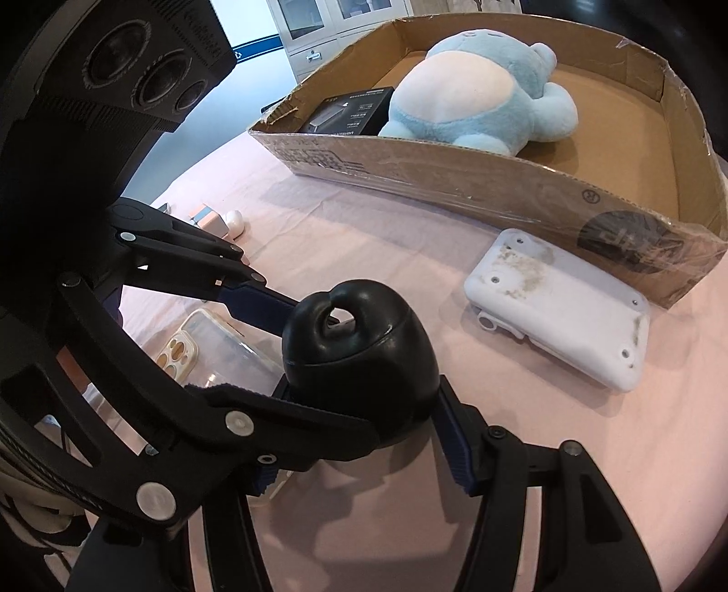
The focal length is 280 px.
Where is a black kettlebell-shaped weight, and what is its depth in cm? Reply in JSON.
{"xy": [370, 366], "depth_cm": 9.1}
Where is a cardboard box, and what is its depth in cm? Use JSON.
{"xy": [572, 192], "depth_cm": 10.0}
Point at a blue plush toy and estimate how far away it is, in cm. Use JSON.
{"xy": [481, 91], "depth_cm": 14.3}
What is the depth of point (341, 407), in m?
0.09
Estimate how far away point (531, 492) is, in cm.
8.7
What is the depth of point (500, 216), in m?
0.16
